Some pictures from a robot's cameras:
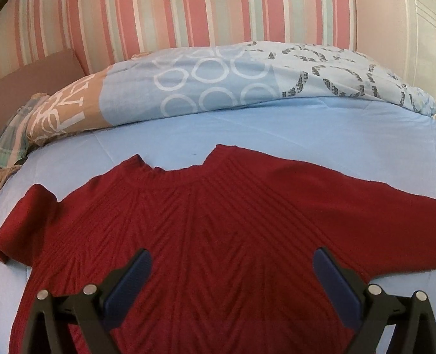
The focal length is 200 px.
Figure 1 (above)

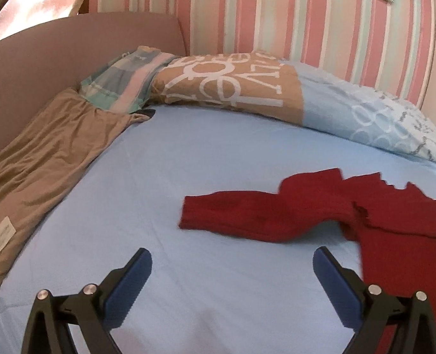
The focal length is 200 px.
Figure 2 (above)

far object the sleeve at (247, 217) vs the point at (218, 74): The point at (218, 74).
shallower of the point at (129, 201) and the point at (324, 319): The point at (324, 319).
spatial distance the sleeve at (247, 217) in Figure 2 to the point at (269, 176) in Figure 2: 13.4 cm.
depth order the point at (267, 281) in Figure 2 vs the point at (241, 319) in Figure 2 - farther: The point at (267, 281) in Figure 2.
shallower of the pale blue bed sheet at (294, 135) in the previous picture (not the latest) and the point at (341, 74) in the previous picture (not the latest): The pale blue bed sheet at (294, 135) in the previous picture (not the latest).
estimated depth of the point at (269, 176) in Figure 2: 41.2 cm.
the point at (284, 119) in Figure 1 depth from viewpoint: 39.6 cm.
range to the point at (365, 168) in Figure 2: 44.9 cm.
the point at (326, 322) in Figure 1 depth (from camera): 10.3 cm.
